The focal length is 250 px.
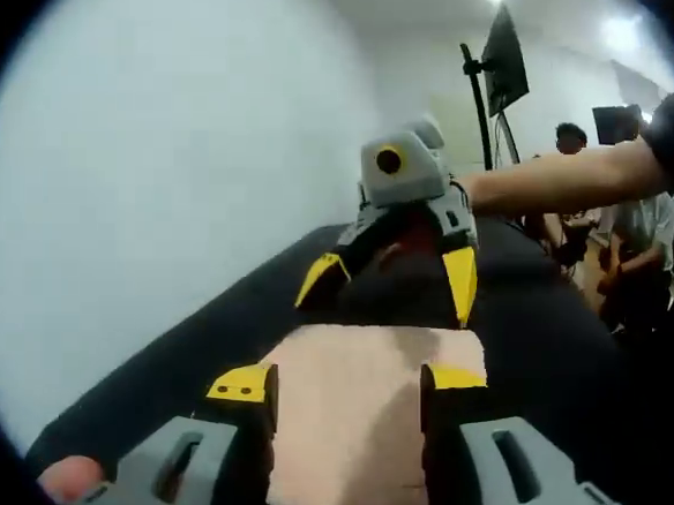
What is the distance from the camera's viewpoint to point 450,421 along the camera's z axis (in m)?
0.057

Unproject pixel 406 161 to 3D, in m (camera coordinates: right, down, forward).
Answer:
(0.062, -0.081, 0.202)

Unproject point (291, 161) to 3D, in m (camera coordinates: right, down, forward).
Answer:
(-0.152, -0.300, 0.761)

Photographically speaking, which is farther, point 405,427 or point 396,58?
point 396,58

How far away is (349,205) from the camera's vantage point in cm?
118.2

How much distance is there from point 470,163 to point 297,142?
1567 mm

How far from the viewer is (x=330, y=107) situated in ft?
3.350

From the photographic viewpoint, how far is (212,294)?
481 millimetres

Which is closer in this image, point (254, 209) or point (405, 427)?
point (405, 427)

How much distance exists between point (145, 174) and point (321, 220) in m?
0.674

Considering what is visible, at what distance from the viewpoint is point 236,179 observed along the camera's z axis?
1.797ft

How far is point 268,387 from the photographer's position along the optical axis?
3.35 inches

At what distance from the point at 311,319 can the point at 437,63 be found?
85.82 inches

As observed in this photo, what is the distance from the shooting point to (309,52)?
82.5cm

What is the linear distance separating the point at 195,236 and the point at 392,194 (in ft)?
1.343

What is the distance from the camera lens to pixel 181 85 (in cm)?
35.0

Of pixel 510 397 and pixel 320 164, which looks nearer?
pixel 510 397

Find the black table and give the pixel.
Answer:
[546, 351]
